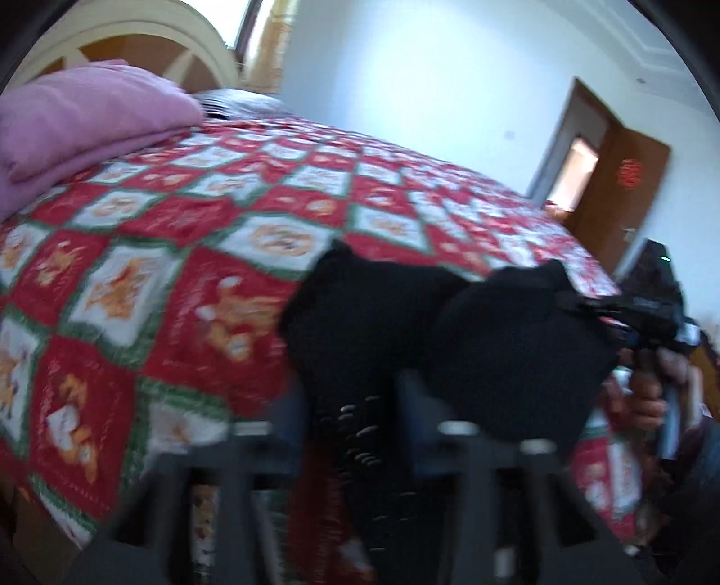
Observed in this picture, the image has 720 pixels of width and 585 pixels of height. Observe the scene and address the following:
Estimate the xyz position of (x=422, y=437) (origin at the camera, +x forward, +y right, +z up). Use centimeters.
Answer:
(7.1, 2.0, -3.7)

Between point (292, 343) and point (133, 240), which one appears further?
point (133, 240)

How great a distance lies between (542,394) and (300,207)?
26.2 cm

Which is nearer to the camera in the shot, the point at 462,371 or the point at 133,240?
the point at 462,371

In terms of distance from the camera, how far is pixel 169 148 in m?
0.36

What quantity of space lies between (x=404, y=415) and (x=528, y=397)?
0.06 m

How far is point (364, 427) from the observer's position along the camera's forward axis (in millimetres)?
98

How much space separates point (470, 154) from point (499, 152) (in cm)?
29.5

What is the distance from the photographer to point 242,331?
13.7 cm

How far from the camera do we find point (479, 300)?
0.411 ft

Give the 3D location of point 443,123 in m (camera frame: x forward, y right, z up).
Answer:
(1.836, 0.771, 1.532)

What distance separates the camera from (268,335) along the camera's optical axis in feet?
0.47

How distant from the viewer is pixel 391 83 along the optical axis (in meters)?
1.66

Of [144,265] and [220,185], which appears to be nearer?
[144,265]

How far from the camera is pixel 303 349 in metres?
0.12

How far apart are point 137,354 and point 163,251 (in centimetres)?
8.5

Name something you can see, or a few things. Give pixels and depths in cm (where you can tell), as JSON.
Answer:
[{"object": "black pants", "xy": [405, 325], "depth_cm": 12.2}, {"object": "folded pink blanket", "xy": [76, 116]}, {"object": "brown door", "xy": [625, 189]}]

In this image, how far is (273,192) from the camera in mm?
281
